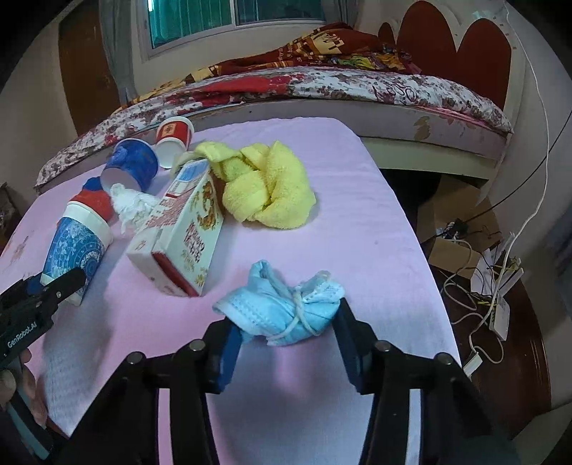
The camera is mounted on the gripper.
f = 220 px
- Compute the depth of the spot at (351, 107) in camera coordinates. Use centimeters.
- Roughly 42.8 cm
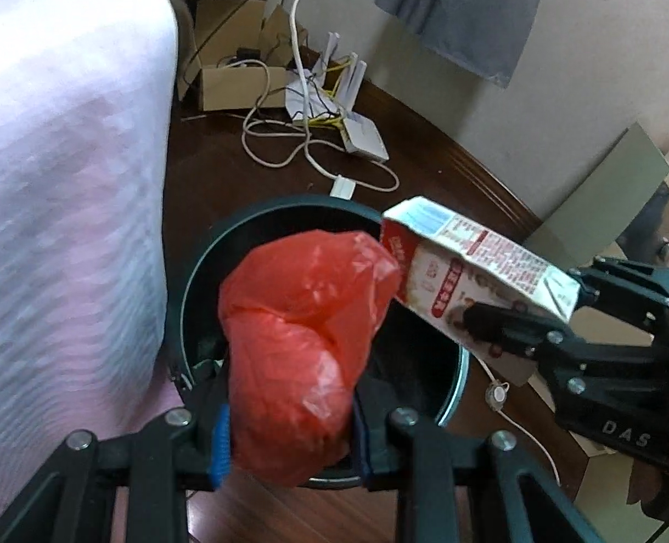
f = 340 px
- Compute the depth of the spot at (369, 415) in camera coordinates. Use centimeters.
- Roughly 8.2 cm
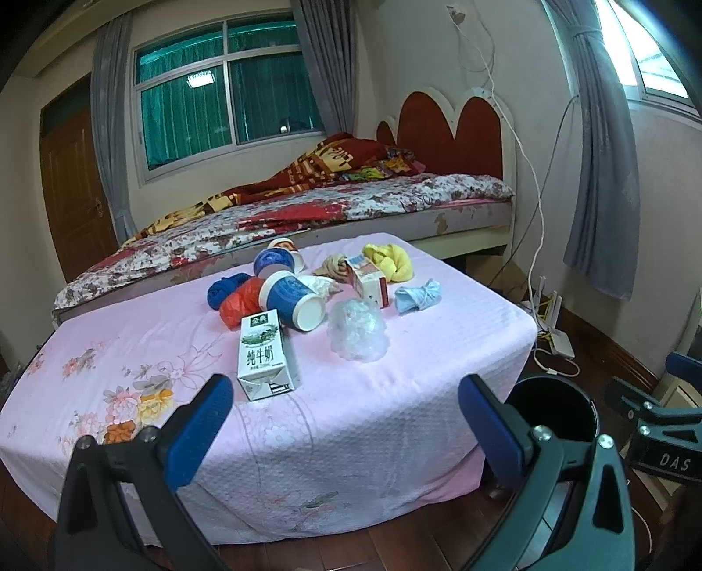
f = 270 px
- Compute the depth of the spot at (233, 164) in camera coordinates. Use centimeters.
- Roughly 184.6 cm
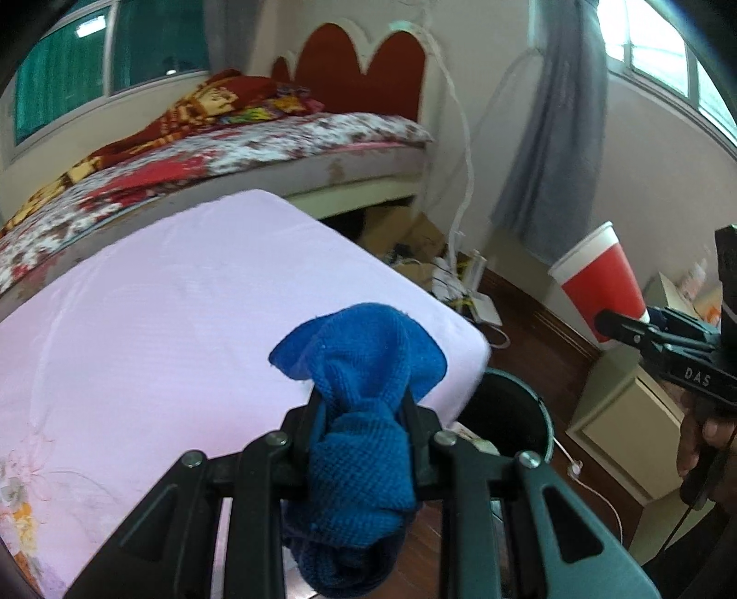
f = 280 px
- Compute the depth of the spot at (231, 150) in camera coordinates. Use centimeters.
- Roughly 53.5 cm
